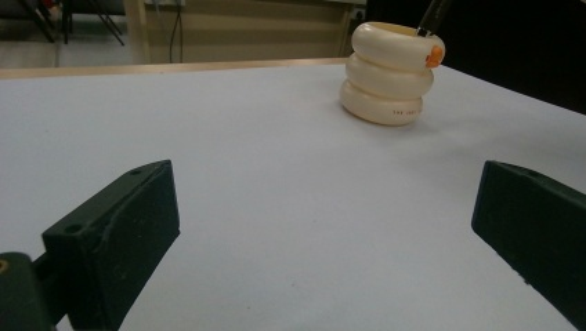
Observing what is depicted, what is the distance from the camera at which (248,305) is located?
0.147 meters

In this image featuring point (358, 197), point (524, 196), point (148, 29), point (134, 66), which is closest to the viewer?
point (524, 196)

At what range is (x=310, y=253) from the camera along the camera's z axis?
0.590 feet

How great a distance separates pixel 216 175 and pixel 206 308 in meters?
0.106

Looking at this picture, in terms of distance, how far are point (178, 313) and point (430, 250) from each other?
15.4 centimetres

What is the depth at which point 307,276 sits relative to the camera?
16.6 cm

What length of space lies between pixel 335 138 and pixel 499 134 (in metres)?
0.231

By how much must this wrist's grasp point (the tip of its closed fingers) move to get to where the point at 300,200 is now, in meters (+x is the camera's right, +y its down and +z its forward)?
(-0.004, 0.019, 0.106)

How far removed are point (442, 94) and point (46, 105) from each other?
0.520 meters

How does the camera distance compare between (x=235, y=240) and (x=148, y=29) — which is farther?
(x=148, y=29)

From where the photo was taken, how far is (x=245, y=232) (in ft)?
0.611

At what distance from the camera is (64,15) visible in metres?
2.790

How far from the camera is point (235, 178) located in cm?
22.9

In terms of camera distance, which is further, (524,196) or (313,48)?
(313,48)

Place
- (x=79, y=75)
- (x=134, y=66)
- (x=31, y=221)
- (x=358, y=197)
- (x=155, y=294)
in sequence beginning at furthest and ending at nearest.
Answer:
(x=134, y=66)
(x=79, y=75)
(x=358, y=197)
(x=31, y=221)
(x=155, y=294)

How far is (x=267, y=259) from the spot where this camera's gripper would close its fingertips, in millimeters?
79

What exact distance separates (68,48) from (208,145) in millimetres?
2989

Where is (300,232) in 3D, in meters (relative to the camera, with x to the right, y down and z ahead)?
(0.006, 0.044, 0.193)

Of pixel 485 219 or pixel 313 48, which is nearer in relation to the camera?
pixel 485 219

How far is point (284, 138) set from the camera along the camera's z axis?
290mm

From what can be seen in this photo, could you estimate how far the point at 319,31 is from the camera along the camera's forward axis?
5.775 feet

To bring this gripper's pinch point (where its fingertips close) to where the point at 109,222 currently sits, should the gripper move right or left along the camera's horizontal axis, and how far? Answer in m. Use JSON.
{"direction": "left", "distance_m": 0.048}

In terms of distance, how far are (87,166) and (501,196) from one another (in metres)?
0.245

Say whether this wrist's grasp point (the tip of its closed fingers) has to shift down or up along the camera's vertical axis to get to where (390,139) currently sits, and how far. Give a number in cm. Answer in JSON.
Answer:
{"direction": "up", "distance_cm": 3.3}

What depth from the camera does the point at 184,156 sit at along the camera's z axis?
0.243m

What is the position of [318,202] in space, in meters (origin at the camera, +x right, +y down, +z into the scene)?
(0.020, 0.027, 0.219)

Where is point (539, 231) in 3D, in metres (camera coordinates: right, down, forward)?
(0.062, 0.017, 0.075)
